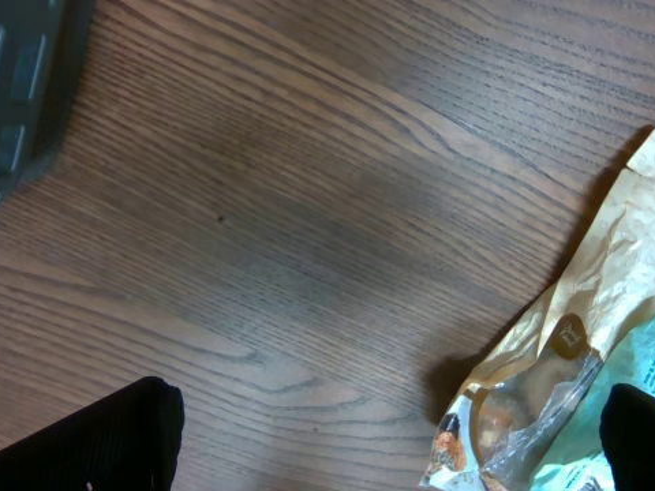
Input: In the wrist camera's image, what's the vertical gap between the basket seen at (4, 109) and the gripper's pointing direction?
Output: Up: 45mm
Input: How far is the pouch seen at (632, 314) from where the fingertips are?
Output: Approx. 160mm
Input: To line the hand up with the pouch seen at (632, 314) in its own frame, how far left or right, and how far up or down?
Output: Right: 115mm; down: 47mm
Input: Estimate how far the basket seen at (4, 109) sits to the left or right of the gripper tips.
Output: Left: 147mm
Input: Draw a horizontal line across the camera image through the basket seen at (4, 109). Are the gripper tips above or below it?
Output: Below
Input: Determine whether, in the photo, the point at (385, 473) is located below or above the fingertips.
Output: Below
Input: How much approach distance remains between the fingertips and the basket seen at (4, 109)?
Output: Approx. 104mm
